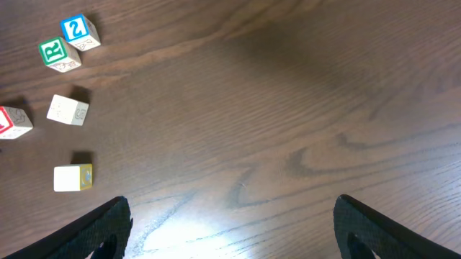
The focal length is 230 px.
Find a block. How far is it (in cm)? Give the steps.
Pixel: (15, 121)
Edge pixels: (16, 108), (16, 137)
Size in the image = 137 - 108 = 29 px
True size: about 3.8 cm
Distance = focal length * true size / size in the image = 230 * 3.8 / 29 = 30.1 cm
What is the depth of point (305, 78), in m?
0.33
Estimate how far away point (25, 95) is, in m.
0.31
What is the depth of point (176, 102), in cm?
32.0
